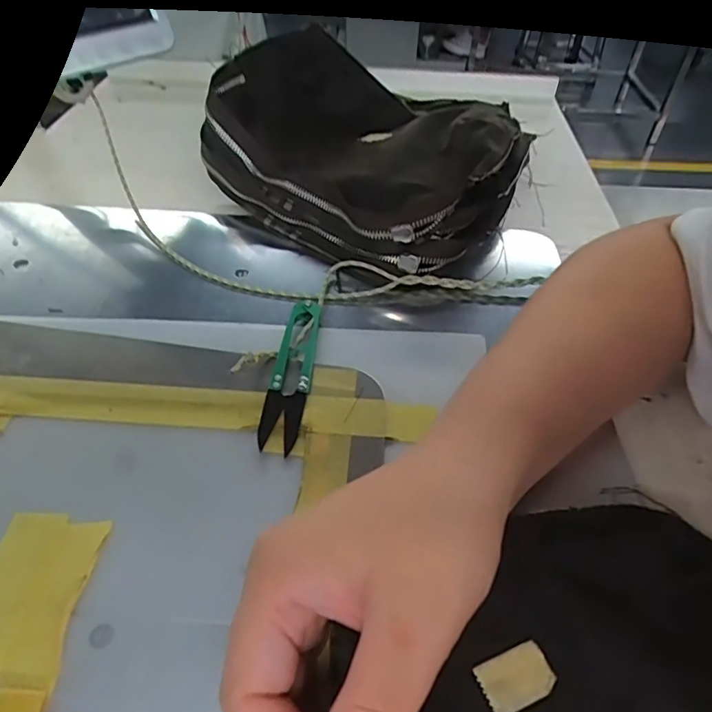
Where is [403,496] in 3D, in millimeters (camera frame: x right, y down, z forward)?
(15, 43, 169)

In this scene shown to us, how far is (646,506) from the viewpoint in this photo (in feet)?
0.873

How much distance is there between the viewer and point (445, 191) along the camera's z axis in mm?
357

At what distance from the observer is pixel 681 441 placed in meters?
0.302

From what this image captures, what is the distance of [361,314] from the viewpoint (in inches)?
13.77

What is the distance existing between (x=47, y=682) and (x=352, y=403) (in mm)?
175

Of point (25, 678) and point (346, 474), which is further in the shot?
point (346, 474)

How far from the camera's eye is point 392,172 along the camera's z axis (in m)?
0.380

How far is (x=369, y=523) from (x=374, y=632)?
0.030 metres

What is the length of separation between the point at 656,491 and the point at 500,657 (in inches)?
5.14

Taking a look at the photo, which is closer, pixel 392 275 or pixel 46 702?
pixel 46 702

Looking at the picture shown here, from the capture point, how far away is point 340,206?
1.230 ft

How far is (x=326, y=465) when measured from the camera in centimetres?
27.0

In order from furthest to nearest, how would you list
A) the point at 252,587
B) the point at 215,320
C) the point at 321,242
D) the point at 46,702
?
the point at 321,242, the point at 215,320, the point at 46,702, the point at 252,587

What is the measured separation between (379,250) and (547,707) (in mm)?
265

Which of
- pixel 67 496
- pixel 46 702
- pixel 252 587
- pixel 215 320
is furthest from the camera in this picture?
pixel 215 320

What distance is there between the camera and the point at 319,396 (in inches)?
11.77

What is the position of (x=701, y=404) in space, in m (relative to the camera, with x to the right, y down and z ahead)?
(0.187, 0.026, 0.295)

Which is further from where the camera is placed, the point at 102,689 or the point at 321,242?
the point at 321,242

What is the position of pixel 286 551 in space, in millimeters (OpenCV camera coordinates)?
(-21, 59, 164)

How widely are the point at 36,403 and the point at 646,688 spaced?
0.311 m

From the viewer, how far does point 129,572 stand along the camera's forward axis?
235 millimetres

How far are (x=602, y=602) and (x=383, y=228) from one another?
0.239m
